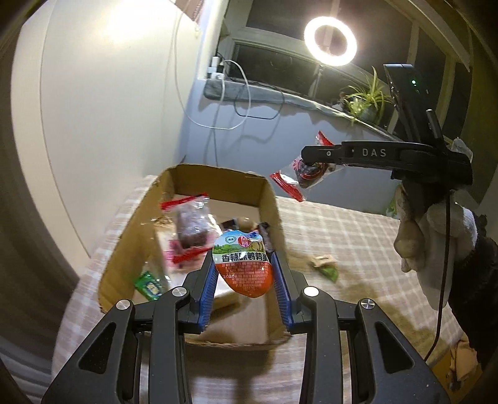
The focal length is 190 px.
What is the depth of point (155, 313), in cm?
6.1
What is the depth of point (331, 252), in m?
0.30
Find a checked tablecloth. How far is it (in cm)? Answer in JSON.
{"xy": [342, 230], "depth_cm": 35.3}
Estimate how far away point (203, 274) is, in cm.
9.4
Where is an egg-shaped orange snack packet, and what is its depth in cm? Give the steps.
Pixel: (243, 264)
Opposite edges: (217, 272), (267, 255)
Span in pixels = √((267 - 217)² + (272 - 255)²) = 53 px
Actual span ≈ 3.2 cm
Depth = focal length · actual span / span in pixels = 190 · 3.2 / 53 = 11.5 cm
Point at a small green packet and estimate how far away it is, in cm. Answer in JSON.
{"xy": [148, 284], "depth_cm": 18.3}
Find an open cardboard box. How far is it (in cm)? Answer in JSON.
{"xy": [271, 199], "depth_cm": 28.4}
